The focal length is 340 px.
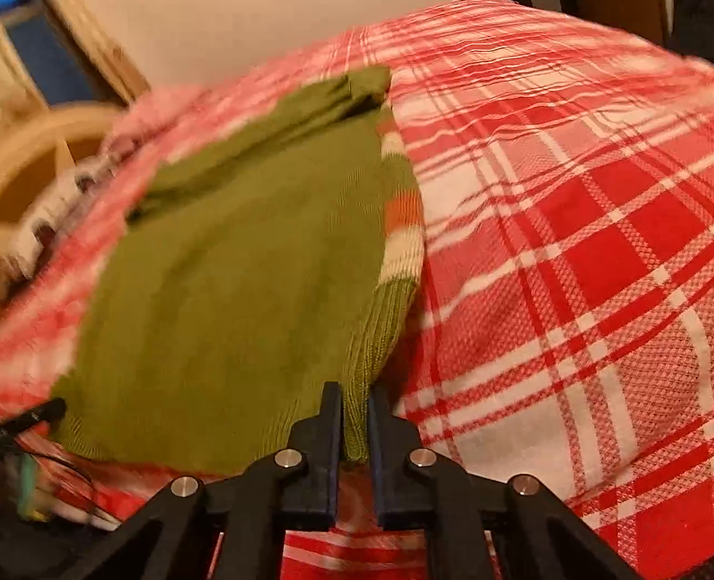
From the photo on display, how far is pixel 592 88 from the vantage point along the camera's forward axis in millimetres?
209

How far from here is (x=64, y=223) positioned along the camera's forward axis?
0.76m

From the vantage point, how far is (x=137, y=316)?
0.25m

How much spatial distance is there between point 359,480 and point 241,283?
0.15 meters

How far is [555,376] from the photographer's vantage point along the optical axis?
102mm

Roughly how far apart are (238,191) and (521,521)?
32.8 cm

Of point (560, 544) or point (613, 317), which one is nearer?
point (560, 544)

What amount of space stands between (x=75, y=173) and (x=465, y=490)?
1340 mm

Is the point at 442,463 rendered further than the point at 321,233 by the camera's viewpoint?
No

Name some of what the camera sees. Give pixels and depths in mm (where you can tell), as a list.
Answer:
- sweater [237,282]: 219 mm
- bedcover [594,255]: 114 mm
- white patterned pillow [61,200]

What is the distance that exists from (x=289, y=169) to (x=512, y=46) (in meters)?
0.42

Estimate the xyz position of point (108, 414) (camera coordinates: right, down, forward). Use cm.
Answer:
(-19.3, 9.5, 19.6)

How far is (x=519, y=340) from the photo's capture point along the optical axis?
0.381 ft

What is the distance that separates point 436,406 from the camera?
120mm

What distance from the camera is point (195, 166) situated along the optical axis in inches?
16.01

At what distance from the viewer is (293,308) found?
0.602ft

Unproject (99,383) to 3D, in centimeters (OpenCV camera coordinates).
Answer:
(-22.3, 7.9, 22.1)

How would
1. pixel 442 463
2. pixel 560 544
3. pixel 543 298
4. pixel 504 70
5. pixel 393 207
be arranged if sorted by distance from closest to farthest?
pixel 560 544 < pixel 442 463 < pixel 543 298 < pixel 393 207 < pixel 504 70
